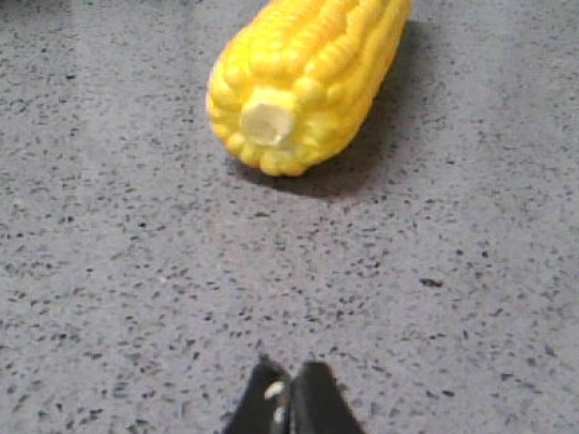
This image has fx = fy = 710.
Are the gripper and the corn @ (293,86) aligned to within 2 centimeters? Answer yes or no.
No.

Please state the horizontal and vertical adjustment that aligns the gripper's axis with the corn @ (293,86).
0.002 meters to the right, 0.034 meters up.

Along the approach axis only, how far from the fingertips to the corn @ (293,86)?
Roughly 0.107 meters.

